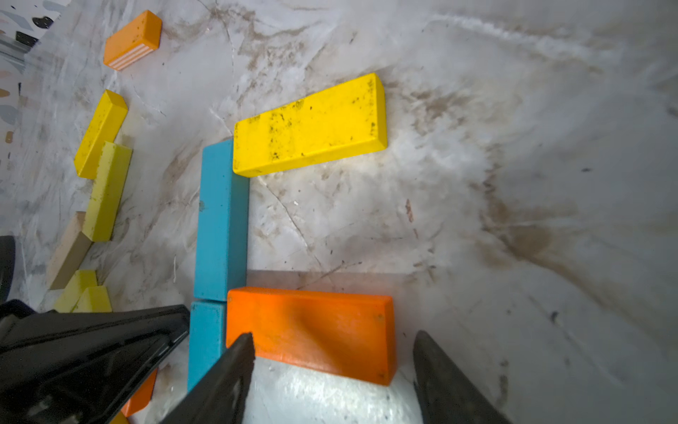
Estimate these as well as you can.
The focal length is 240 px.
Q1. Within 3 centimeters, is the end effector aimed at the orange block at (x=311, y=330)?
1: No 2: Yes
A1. 2

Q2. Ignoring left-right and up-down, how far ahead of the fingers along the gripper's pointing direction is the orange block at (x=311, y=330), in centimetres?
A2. 0.9 centimeters.

